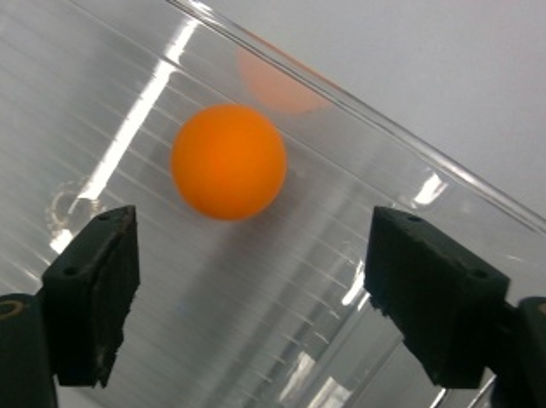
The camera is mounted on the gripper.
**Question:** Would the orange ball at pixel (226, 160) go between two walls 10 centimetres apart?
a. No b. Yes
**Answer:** b

